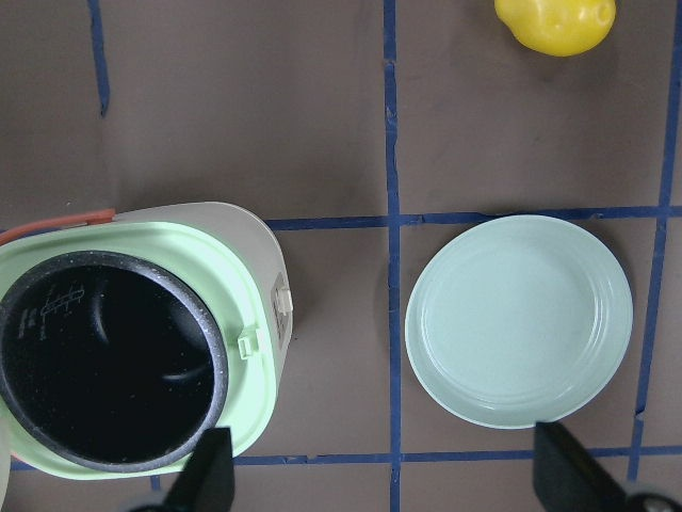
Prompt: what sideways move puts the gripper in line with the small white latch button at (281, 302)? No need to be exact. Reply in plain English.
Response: The left-right offset of the small white latch button at (281, 302) with respect to the end effector is 0.06 m left.

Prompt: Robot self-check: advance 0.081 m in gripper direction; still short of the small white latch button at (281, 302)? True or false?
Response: True.

